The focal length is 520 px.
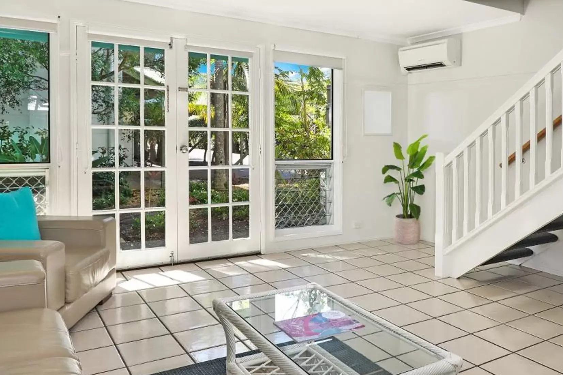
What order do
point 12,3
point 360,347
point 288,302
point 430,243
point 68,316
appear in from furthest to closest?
1. point 430,243
2. point 12,3
3. point 68,316
4. point 288,302
5. point 360,347

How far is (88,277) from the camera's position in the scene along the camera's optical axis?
11.1 feet

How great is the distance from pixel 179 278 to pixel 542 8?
401 cm

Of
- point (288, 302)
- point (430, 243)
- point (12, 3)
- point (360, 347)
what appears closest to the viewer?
point (360, 347)

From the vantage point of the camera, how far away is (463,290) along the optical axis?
403cm

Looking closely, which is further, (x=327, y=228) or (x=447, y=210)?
(x=327, y=228)

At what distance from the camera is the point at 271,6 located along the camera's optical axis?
182 inches

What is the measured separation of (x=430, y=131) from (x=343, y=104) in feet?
3.53

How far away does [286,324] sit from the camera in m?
2.26

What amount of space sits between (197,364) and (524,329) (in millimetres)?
2009

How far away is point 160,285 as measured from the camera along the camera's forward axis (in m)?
4.26

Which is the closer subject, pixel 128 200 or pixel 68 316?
pixel 68 316

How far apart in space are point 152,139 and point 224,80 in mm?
898

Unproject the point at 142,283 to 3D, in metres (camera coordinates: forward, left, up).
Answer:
(4.32, 1.09, -0.76)

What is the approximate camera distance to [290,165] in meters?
5.64

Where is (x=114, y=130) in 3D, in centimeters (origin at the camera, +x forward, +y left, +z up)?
(453, 141, 50)

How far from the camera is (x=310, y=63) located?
5409 millimetres

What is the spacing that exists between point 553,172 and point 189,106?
320 cm

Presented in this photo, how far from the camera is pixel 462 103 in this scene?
5.32 meters

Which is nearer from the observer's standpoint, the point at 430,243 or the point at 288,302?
the point at 288,302

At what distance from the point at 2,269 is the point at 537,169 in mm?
4092

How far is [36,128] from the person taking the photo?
4201 mm

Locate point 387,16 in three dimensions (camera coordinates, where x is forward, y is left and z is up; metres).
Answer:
(4.84, -1.03, 1.67)
